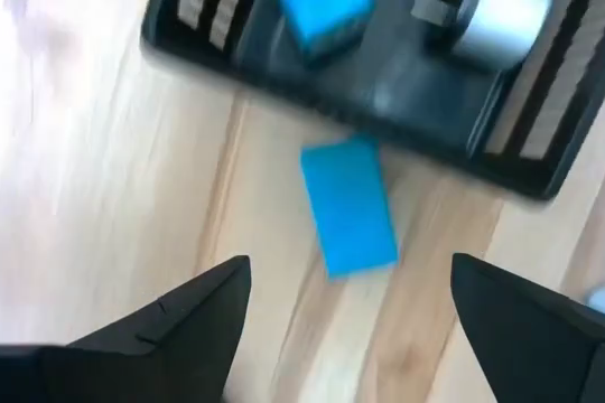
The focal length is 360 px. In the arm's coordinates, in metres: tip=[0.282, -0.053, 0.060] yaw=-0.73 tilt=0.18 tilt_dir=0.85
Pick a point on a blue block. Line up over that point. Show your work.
Blue block: at (347, 219)
Spot straight below the gripper: (342, 224)
Offset right in the picture ≈ 0.003 m
Offset up in the picture ≈ 0.003 m
Picture right, in the arm's axes = (cos(yaw), sin(yaw)) = (cos(-0.73), sin(-0.73)) = (0.745, -0.667)
Picture up, in the arm's axes = (-sin(yaw), cos(yaw)) = (0.667, 0.745)
Move = offset right · picture right + offset up · picture up = 0.003 · (0.745, -0.667) + 0.003 · (0.667, 0.745) = (0.004, 0.000) m
Goal = tip + move = (0.282, -0.053) + (0.004, 0.000) = (0.286, -0.053) m
Distance to move = √(0.004² + 0.000²) = 0.004 m
Lined up before the move (within 0.02 m)? 0.004 < 0.02, so yes
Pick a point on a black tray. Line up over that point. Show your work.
Black tray: at (518, 168)
Spot straight below the gripper: (342, 224)
Offset right in the picture ≈ 0.067 m
Offset up in the picture ≈ 0.027 m
Picture right, in the arm's axes = (cos(yaw), sin(yaw)) = (cos(-0.73), sin(-0.73)) = (0.745, -0.667)
Picture up, in the arm's axes = (-sin(yaw), cos(yaw)) = (0.667, 0.745)
Move = offset right · picture right + offset up · picture up = 0.067 · (0.745, -0.667) + 0.027 · (0.667, 0.745) = (0.068, -0.025) m
Goal = tip + move = (0.282, -0.053) + (0.068, -0.025) = (0.350, -0.078) m
Distance to move = √(0.068² + (-0.025)²) = 0.072 m
Lined up before the move (within 0.02 m)? 0.072 ≥ 0.02, so no
